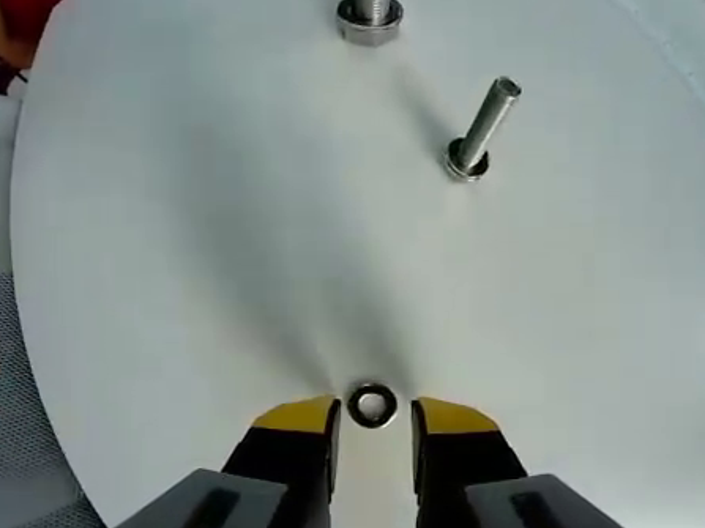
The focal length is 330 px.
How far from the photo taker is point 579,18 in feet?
0.54

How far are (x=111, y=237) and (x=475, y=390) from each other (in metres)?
0.20

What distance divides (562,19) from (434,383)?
10.48 inches

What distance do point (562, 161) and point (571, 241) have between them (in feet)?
0.14

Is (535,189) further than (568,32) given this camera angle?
No

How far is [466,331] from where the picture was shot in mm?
131

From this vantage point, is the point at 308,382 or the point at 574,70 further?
the point at 574,70

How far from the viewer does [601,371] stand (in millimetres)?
124

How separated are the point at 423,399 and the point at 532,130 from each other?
0.463ft

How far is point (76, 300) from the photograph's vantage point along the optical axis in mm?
143

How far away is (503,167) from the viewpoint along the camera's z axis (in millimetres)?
143

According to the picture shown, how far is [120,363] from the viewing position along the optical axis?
13.5 centimetres

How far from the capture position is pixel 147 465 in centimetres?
12.5

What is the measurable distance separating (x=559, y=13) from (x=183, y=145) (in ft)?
0.92

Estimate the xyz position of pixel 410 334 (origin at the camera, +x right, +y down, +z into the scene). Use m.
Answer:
(0.024, 0.029, 0.132)

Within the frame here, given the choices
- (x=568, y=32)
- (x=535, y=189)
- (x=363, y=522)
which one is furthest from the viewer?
(x=568, y=32)

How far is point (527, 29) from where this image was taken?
16.1 centimetres

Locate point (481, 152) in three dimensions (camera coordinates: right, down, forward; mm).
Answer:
(51, -44, 119)

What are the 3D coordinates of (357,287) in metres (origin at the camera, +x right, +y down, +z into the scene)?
(0.002, 0.010, 0.137)

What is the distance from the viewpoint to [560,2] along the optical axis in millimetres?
168

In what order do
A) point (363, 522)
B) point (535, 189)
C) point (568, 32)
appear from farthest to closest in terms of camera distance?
point (568, 32)
point (535, 189)
point (363, 522)

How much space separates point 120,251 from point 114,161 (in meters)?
0.06

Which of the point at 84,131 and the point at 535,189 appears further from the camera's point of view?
the point at 84,131
